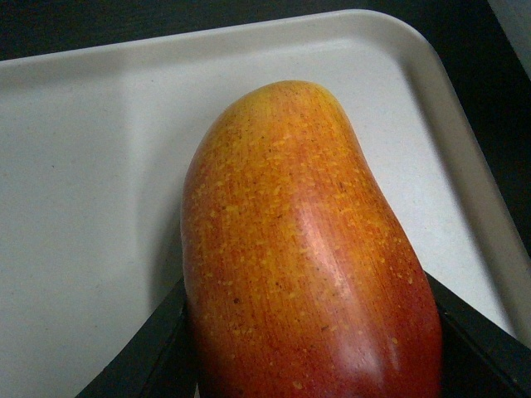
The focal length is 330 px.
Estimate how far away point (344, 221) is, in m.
0.067
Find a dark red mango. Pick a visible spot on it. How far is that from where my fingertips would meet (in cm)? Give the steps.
Where the fingertips would meet: at (302, 281), depth ≈ 10.0 cm
Dark red mango: at (307, 257), depth ≈ 6.3 cm
Forward = object depth − fingertip depth = 6.3 − 10.0 = -3.7 cm
Right of the fingertips ≈ -0.2 cm
Down from the fingertips ≈ -1.3 cm
Straight-line distance = √(forward² + right² + down²) = √((-3.7)² + (-0.2)² + (-1.3)²) = 3.9 cm
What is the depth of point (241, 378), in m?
0.061
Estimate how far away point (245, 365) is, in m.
0.061
